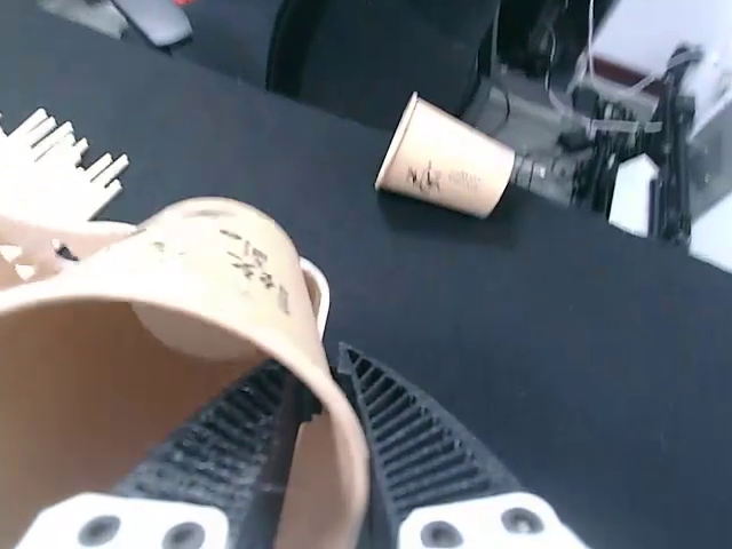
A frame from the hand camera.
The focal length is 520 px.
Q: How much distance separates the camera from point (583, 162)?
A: 114.0 cm
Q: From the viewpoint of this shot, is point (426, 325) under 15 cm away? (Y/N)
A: N
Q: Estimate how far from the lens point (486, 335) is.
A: 35.8 cm
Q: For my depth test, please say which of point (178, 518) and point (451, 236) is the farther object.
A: Point (451, 236)
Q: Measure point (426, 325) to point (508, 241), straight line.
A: 9.8 cm
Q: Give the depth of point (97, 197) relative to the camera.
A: 37.6 cm
